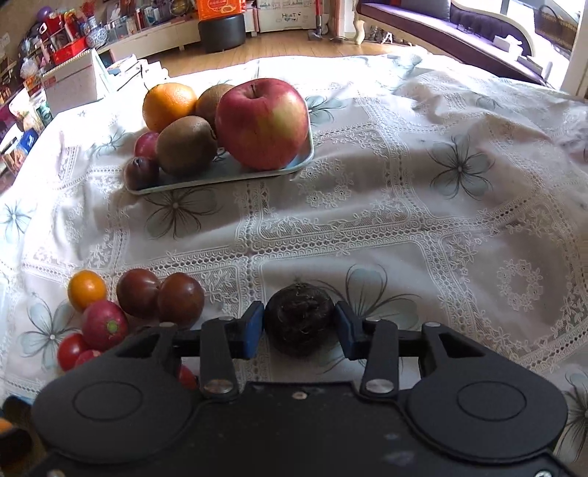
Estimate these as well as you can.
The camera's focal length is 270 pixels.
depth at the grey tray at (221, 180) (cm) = 21.9
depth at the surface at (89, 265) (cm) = 20.9
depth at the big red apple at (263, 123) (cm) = 17.9
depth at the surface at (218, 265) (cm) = 19.8
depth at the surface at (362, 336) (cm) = 9.3
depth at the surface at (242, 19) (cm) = 165.7
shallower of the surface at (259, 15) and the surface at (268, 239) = surface at (268, 239)
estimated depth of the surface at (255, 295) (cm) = 18.2
